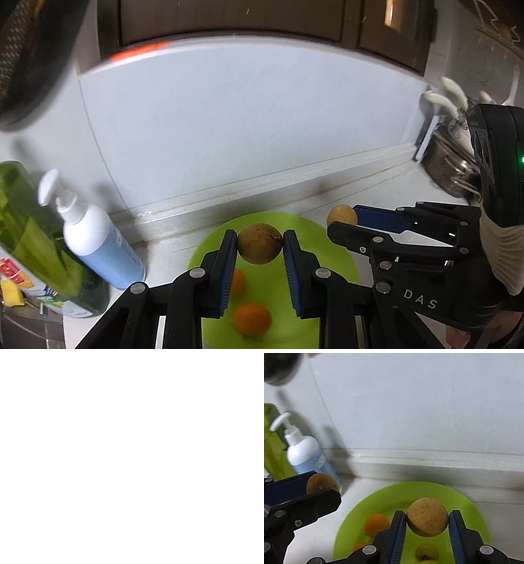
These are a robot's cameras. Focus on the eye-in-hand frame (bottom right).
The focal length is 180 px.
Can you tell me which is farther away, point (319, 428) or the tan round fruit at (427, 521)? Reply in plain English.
Point (319, 428), by depth.
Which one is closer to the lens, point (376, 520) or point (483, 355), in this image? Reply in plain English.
Point (483, 355) is closest.
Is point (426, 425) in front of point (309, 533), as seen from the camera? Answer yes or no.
Yes
